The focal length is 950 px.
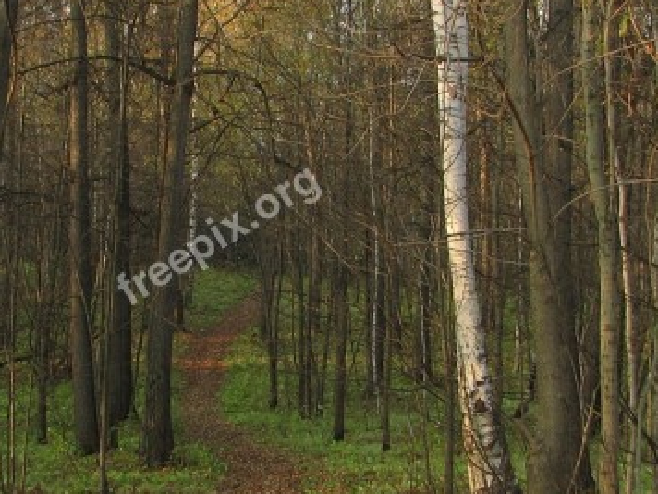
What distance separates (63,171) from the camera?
47.8 feet

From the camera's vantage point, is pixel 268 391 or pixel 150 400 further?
pixel 268 391

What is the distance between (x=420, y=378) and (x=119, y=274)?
8.70 meters

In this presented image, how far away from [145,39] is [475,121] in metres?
10.8

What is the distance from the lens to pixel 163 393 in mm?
14797

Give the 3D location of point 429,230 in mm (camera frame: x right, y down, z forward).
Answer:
(1186, -189, 11475)

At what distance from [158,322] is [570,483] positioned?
23.3 ft

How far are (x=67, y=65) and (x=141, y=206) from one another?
843 centimetres

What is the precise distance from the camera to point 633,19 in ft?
22.2

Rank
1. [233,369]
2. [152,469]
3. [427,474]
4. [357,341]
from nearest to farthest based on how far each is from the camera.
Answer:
1. [427,474]
2. [152,469]
3. [357,341]
4. [233,369]

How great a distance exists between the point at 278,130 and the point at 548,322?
13.1 m

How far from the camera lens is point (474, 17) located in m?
7.63

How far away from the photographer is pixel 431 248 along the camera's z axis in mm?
10588

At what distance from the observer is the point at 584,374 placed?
10.5 m

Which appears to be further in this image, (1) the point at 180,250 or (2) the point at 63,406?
(2) the point at 63,406

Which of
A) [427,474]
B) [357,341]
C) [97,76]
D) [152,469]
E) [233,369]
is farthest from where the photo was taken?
[233,369]

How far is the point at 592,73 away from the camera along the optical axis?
7094mm

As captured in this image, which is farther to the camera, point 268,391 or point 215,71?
point 268,391

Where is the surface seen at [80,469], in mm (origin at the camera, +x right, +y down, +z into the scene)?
(-3792, 3379, 14078)

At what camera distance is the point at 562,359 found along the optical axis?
5214 mm

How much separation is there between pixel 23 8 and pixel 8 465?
23.3ft

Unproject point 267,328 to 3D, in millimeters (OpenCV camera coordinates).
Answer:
(-1882, 2450, 28302)

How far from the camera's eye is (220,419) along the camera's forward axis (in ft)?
69.8
